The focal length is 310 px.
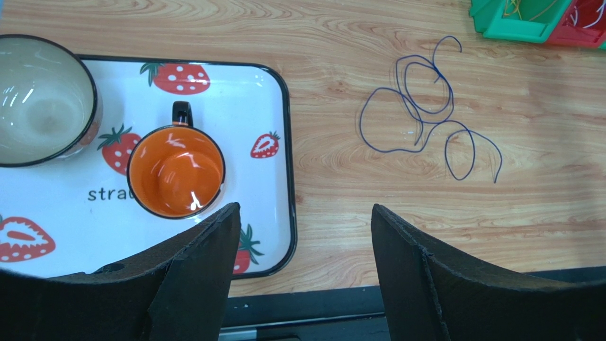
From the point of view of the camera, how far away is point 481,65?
50.8cm

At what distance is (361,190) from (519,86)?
349 millimetres

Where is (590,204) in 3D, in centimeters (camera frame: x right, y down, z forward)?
(47.5, 5.2, 51.1)

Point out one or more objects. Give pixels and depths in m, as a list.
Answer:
- tray (281,142): 0.400 m

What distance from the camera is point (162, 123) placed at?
372mm

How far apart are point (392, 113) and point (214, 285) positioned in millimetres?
401

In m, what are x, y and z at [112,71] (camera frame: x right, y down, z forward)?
(-0.234, -0.122, 0.366)

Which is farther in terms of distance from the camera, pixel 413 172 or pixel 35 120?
pixel 413 172

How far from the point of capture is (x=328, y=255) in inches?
15.57

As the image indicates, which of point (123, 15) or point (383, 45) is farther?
point (383, 45)

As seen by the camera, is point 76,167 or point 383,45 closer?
point 76,167

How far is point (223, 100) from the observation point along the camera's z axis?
1.292 feet

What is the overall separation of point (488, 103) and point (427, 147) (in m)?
0.15

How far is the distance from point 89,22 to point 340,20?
33.3cm

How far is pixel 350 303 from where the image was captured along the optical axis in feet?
1.29

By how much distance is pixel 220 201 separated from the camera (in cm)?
37.3

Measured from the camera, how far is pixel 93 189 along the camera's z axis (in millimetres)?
344

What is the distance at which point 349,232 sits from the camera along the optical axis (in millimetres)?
407
